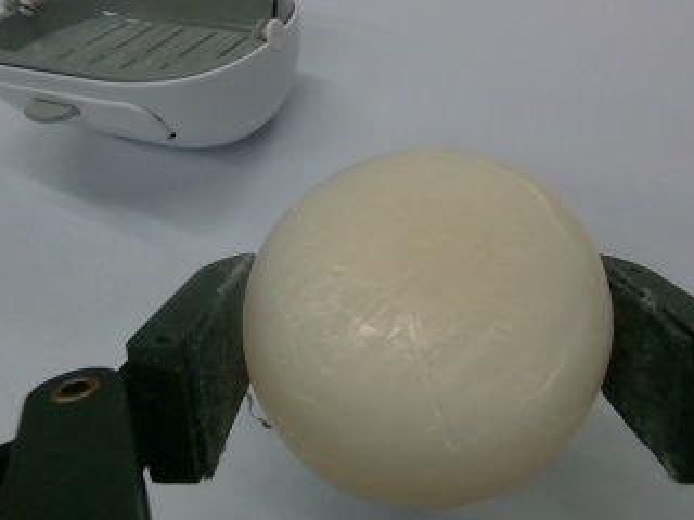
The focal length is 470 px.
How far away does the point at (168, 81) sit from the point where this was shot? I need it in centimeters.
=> 15.2 centimeters
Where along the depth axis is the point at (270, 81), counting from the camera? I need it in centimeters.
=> 17.8 centimeters
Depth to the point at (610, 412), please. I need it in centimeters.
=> 12.2 centimeters
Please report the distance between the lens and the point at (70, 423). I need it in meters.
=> 0.059 meters
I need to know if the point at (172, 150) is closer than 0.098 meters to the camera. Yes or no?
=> no
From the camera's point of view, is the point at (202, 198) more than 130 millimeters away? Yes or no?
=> yes
